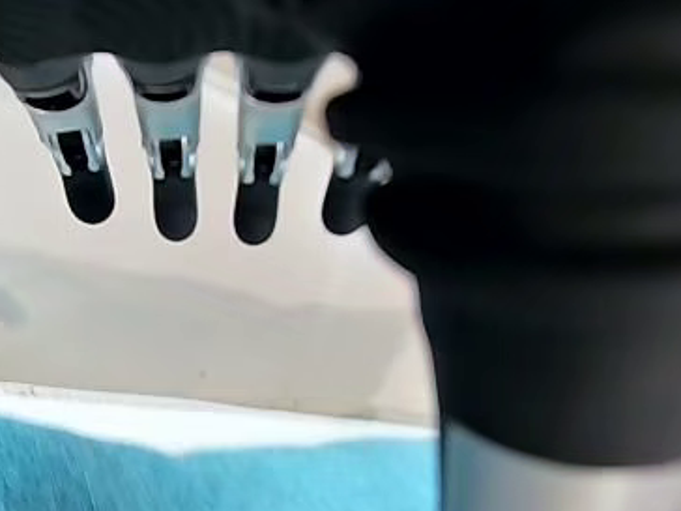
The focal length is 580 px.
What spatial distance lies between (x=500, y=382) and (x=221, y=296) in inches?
13.10

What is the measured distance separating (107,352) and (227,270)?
0.092 metres

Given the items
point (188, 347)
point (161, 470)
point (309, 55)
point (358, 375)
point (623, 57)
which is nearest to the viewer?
point (623, 57)

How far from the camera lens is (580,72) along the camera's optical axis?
46 millimetres

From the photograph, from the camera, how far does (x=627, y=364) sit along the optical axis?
0.050 metres

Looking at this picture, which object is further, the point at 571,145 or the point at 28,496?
the point at 28,496

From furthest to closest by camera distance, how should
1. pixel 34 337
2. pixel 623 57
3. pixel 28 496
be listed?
pixel 34 337 > pixel 28 496 > pixel 623 57

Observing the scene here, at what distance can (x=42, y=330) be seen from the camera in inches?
11.74

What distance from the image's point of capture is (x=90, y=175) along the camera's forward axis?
0.151 meters

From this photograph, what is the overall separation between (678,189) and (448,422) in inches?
1.09

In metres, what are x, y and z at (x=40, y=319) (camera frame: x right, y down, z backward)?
(-0.161, 0.034, -0.297)

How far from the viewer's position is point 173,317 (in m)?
0.351

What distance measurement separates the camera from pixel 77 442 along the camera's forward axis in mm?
157

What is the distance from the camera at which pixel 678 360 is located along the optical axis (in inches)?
1.95

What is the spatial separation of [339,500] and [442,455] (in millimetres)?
165

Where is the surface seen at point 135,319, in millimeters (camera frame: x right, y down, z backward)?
(-121, 37, -334)

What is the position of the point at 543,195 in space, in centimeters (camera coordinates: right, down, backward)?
(1.5, -0.4, -4.9)

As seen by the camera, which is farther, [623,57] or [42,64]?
[42,64]

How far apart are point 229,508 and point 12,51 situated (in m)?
0.145

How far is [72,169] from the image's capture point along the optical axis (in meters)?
0.147

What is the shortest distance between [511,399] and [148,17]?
5.8cm

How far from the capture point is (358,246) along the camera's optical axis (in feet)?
1.495

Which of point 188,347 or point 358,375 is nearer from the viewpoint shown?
point 188,347
